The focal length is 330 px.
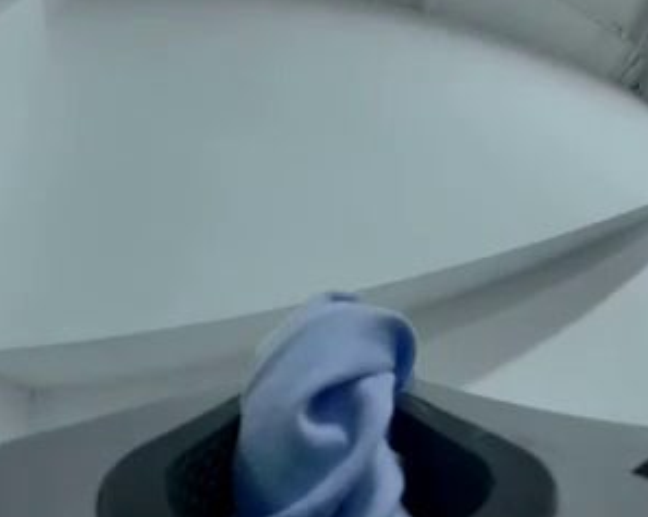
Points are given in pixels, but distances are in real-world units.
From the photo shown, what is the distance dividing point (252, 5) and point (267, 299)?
1.11m

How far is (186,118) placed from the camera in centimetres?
47.9

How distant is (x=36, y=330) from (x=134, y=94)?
436 mm

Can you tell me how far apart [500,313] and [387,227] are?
0.35m

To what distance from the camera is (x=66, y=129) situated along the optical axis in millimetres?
403

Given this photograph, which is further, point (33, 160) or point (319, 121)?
point (319, 121)

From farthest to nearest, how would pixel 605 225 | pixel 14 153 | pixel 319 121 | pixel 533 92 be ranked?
pixel 533 92 > pixel 605 225 > pixel 319 121 > pixel 14 153

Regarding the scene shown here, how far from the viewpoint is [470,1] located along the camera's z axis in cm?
158.3

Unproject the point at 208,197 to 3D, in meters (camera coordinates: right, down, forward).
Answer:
(-0.147, -0.076, 0.399)

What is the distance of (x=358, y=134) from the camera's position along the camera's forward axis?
0.57m

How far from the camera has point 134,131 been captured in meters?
0.43

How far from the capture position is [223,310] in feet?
1.06

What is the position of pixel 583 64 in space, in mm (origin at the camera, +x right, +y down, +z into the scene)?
(2513, -1774, 2346)

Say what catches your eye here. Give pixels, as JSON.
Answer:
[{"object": "blue cloth", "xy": [317, 463]}]

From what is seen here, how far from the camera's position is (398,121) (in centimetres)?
63.6

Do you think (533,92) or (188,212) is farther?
(533,92)

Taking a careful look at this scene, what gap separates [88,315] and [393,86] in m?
0.79

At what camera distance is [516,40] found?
1.93m
